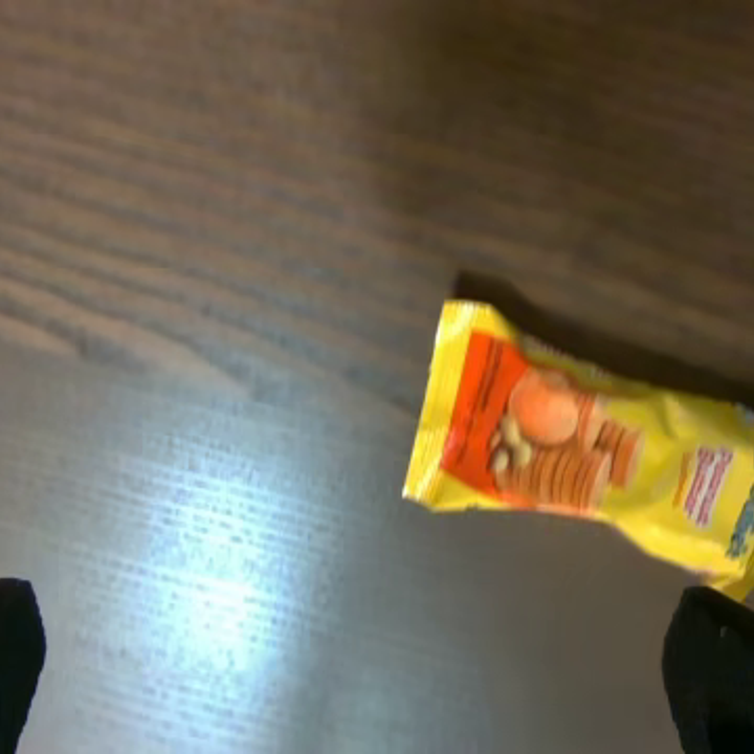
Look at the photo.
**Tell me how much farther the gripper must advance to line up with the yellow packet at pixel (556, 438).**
approximately 9.7 cm

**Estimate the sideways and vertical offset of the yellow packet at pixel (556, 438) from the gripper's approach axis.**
right by 6.0 cm, down by 2.9 cm

